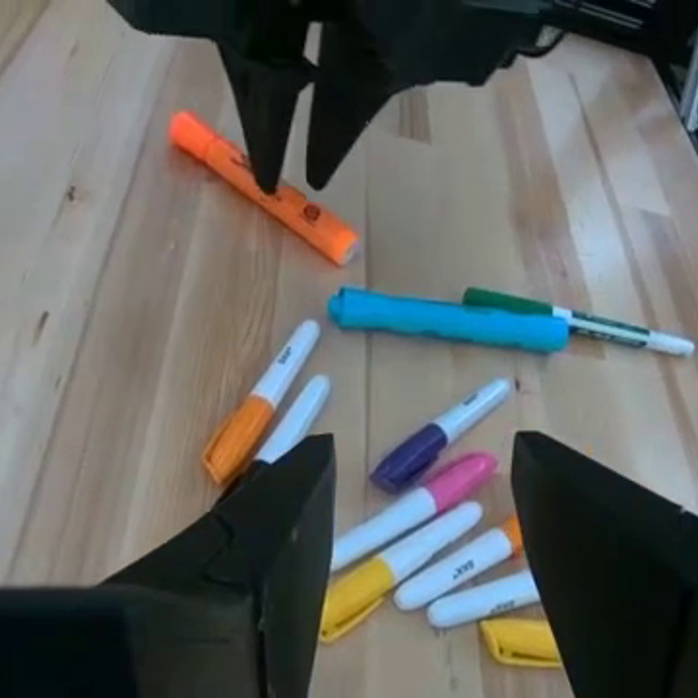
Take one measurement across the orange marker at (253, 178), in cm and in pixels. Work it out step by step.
Real span ≈ 12.1 cm
Opposite edges: (172, 118), (354, 253)
Span in the image = √((354 - 172)² + (253 - 118)²) = 227 px
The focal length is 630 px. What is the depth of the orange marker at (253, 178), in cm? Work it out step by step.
Distance = focal length · real span / span in the image = 630 · 12.1 / 227 = 33.6 cm
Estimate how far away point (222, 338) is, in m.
0.276
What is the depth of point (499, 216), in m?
0.380
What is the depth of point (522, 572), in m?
0.243
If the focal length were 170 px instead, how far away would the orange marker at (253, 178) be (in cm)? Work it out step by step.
Distance = focal length · real span / span in the image = 170 · 12.1 / 227 = 9.1 cm
